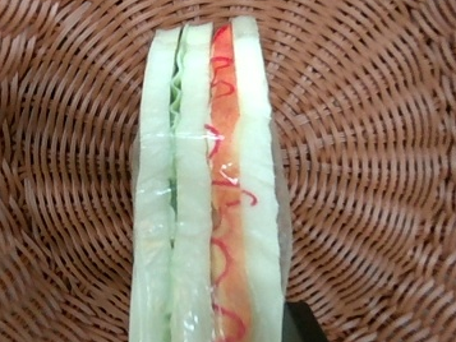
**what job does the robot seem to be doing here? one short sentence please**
it looks like it's picking up a wrapped sandwich from a wicker basket or putting it in.

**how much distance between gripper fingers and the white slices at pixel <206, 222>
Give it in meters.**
Roughly 0.037 m.

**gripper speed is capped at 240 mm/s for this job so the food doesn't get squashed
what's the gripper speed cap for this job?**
240 mm/s

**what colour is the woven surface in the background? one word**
brown

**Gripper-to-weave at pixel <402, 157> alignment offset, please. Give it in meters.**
Correction is 0.122 m to the right and 0.036 m up.

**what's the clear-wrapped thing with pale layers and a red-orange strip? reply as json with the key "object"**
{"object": "sandwich"}

